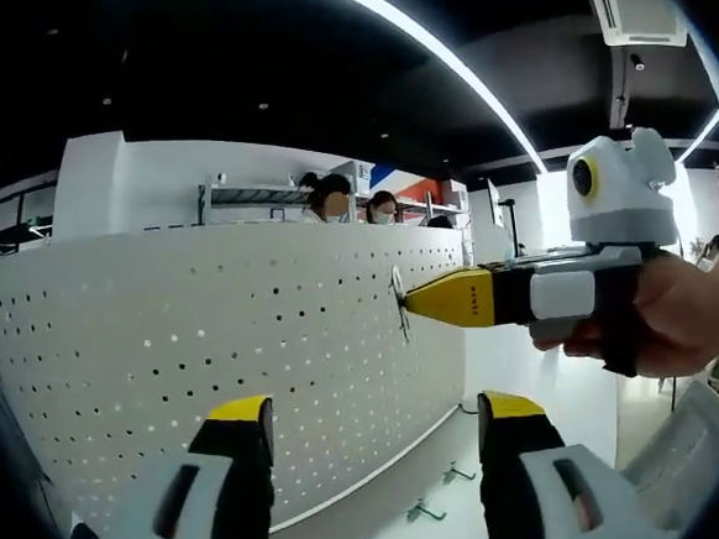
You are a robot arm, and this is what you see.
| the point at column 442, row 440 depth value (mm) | 375 |
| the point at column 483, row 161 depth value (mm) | 4359 |
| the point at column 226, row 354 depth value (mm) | 203 |
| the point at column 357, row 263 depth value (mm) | 305 |
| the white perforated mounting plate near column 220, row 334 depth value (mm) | 201 |
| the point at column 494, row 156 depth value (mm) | 4139 |
